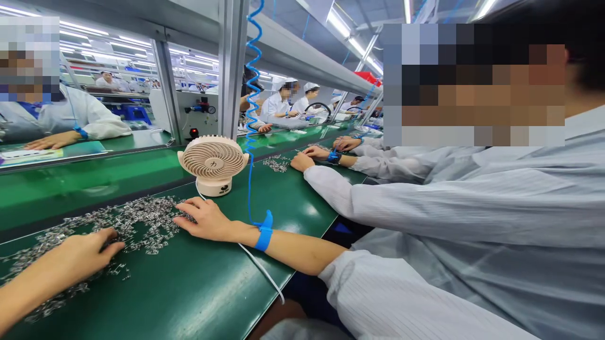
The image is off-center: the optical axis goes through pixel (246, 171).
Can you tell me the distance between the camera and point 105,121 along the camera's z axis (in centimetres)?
73.7

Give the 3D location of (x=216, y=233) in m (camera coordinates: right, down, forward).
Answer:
(-0.051, 0.137, 0.254)

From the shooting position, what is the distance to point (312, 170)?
1.614 ft

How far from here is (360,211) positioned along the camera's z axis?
1.050ft

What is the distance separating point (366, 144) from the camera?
34.08 inches

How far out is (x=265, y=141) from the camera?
1.106 meters

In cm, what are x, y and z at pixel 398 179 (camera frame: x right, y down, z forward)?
(63.9, 4.3, 63.8)

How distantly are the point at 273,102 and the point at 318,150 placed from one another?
58.70 inches

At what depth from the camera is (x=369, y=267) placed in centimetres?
16.8

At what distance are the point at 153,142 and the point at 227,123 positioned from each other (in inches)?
27.22

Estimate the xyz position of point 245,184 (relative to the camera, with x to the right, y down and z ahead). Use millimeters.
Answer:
(-4, 51, 464)

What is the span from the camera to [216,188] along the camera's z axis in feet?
1.239

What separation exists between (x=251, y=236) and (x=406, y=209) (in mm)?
280

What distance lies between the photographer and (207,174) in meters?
0.342

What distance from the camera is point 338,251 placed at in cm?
24.1

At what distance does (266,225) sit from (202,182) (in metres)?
0.202

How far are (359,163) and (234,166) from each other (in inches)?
22.78
